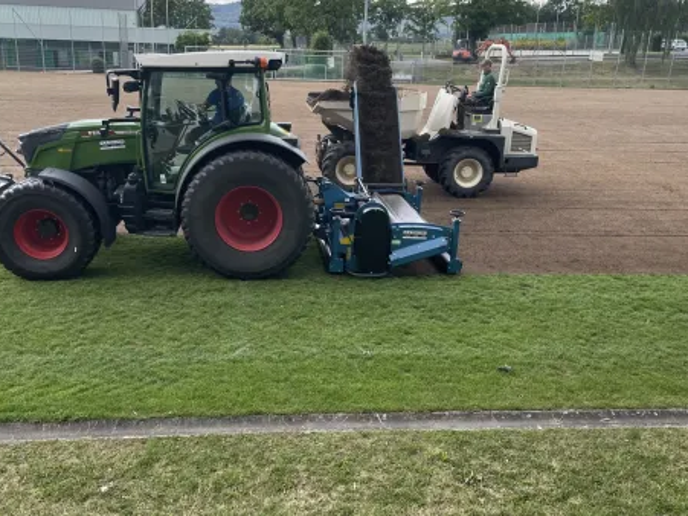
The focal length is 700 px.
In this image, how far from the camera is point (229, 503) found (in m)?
3.96

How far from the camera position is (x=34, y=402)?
483cm

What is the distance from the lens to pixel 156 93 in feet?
23.2

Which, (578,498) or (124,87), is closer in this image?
(578,498)

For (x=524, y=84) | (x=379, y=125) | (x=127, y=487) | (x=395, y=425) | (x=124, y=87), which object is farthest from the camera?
(x=524, y=84)

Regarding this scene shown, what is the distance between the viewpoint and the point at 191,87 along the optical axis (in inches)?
280

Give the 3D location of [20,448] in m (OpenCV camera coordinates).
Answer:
(-2.04, 1.20, 4.37)

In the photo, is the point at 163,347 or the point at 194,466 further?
the point at 163,347

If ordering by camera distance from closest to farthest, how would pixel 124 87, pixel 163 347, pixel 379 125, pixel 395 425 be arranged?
pixel 395 425 → pixel 163 347 → pixel 124 87 → pixel 379 125

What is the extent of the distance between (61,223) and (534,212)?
7133 mm

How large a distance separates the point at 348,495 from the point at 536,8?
253ft

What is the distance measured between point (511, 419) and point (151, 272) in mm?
4224

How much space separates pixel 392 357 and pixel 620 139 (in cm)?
1563

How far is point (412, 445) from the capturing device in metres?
4.56

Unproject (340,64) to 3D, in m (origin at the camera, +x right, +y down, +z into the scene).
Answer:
(-0.20, -12.01, 43.53)

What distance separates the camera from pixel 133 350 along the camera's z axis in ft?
18.6

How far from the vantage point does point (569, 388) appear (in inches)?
211

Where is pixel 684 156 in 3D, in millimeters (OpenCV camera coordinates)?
(7939, -2369, 16479)

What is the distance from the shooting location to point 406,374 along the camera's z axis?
17.8 ft

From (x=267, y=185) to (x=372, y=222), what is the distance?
1.15m

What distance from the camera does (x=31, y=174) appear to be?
24.1ft

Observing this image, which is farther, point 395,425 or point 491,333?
point 491,333

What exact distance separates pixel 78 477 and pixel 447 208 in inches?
319
